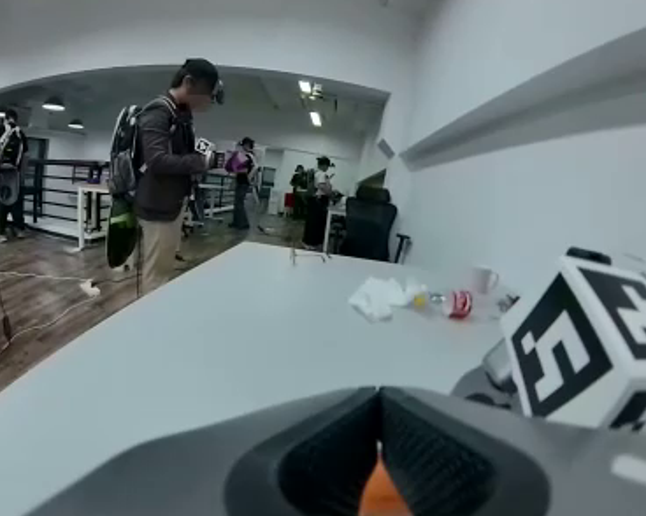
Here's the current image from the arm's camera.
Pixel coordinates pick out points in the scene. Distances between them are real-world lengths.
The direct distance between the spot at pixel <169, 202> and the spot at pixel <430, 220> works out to 5.2 feet.
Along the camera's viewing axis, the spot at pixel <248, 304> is 1.6 feet out.
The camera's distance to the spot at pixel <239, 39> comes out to 7.4 feet.
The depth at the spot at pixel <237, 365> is 1.0 feet.
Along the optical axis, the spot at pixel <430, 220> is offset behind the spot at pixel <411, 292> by 3.8 feet.
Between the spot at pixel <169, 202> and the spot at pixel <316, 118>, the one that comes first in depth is the spot at pixel <169, 202>.
